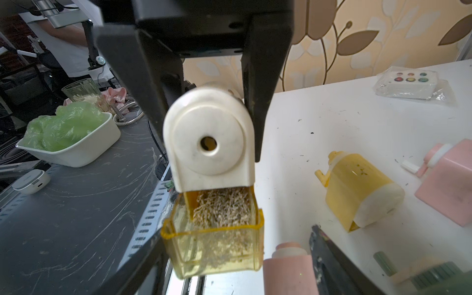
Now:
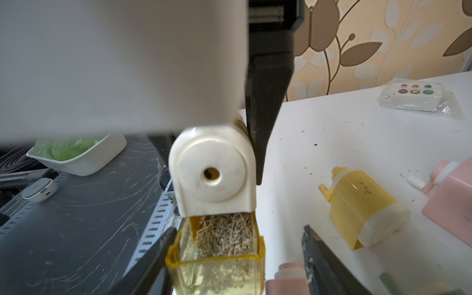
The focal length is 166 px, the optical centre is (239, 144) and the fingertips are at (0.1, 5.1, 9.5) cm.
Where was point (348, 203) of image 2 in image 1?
[344, 185]
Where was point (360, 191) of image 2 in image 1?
[356, 173]
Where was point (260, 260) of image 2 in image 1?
[259, 232]
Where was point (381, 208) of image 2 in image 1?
[377, 188]
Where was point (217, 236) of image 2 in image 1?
[215, 213]
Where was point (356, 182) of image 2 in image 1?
[353, 165]
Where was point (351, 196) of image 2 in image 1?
[348, 178]
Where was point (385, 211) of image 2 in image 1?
[380, 191]
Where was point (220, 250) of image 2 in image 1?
[218, 226]
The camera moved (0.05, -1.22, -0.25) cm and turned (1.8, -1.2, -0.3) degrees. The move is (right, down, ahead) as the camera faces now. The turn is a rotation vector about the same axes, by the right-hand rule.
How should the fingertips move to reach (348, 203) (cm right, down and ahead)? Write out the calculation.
In image 1: (344, 185)
Lens distortion: small, but non-square pixels can throw off triangulation
Estimated depth ≈ 19.5 cm
Right of the camera ≈ 12.7 cm
Down from the camera ≈ 6.4 cm
From the fingertips = (right, down, depth) - fingertips = (12.7, 6.4, 19.5) - (0.1, 5.1, 9.5) = (12.6, 1.3, 10.0) cm
Would the fingertips close on that exact spot? no
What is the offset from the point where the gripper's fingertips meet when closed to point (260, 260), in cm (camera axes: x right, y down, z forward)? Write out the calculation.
In image 1: (259, 232)
Lens distortion: small
Corrected for the turn = (259, 232) rotated by (-1.8, 1.2, 0.3) degrees = (262, 239)
Parallax in y = 239 - 260 = -21 px
Pixels from centre = 239 - 144 = 95 px
Depth = (focal length × move down - pixels from centre × move ahead) / parallax = (166 × (-1.22) - 95 × (-0.25)) / (-21) = (-202.52 - (-23.75)) / (-21) = -178.77 / (-21) = 8.5 cm
Right of the camera ≈ 1.0 cm
Down from the camera ≈ 5.6 cm
From the fingertips = (right, down, depth) - fingertips = (1.0, 5.6, 8.5) - (0.1, 5.1, 9.5) = (0.9, 0.5, -1.0) cm
Would the fingertips close on that exact spot? yes
